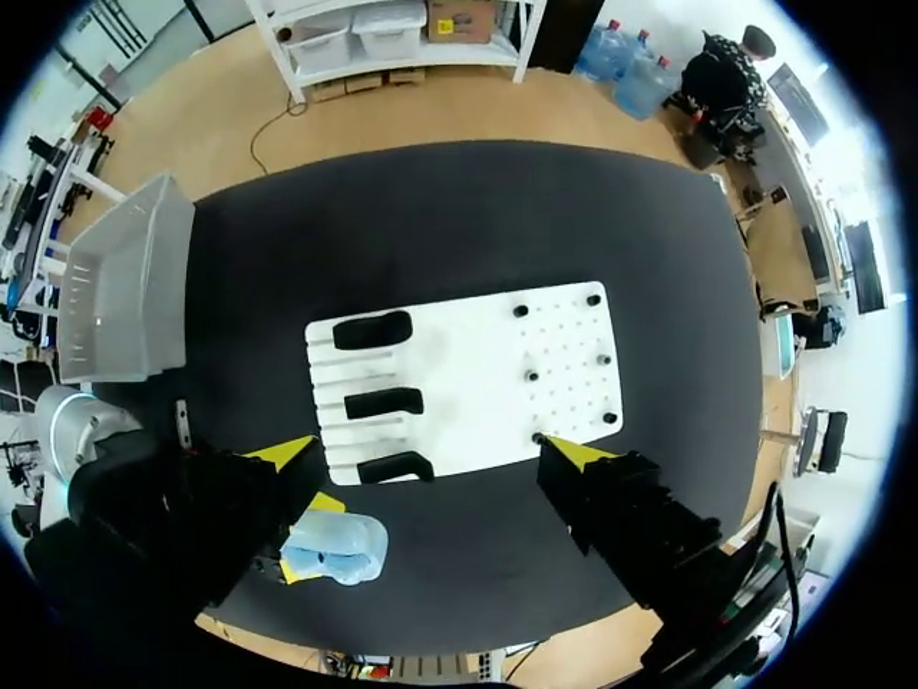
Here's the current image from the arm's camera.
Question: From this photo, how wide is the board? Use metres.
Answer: approx. 0.158 m

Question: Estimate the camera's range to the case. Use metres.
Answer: approx. 0.088 m

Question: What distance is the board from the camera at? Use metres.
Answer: approx. 0.268 m

